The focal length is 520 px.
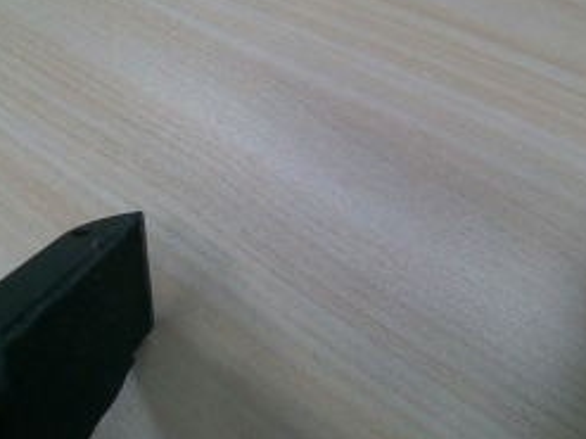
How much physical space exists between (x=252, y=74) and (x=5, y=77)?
2.41 inches

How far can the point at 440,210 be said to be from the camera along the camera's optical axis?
0.107m

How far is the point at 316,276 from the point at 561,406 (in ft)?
0.166

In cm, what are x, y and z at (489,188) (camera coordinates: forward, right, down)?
(10.9, 4.3, -0.7)

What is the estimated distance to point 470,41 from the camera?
126 millimetres

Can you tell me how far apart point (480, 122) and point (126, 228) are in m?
0.081

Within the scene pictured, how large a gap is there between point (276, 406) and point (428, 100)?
0.075m

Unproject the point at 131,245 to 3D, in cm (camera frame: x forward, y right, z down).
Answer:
(7.7, -2.3, 0.4)

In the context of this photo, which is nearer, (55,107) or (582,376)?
(582,376)

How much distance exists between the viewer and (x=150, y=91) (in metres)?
0.127

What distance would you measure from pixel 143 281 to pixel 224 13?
0.083m

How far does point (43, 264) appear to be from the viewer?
67 mm

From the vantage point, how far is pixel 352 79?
12.4cm

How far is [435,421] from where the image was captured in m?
0.091

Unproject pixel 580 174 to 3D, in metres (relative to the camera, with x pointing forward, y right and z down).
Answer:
(0.108, 0.063, -0.010)

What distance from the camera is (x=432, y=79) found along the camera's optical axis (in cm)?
12.2

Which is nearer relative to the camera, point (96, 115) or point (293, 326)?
point (293, 326)

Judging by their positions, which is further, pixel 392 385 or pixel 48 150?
pixel 48 150

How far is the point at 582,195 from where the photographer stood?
106mm

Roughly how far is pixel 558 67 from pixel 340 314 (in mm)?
82

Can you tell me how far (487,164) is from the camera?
0.364ft
